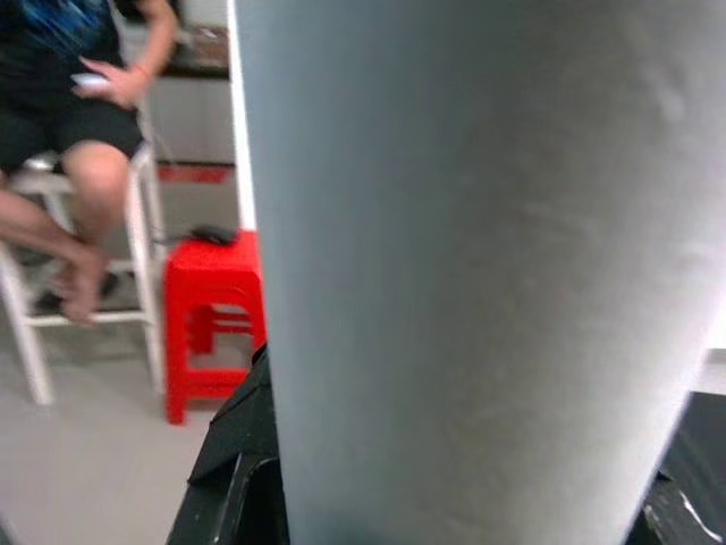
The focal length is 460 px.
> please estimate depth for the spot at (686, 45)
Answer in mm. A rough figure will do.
35
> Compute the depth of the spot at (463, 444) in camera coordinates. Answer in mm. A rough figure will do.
51
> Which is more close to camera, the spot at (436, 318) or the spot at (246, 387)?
spot at (436, 318)
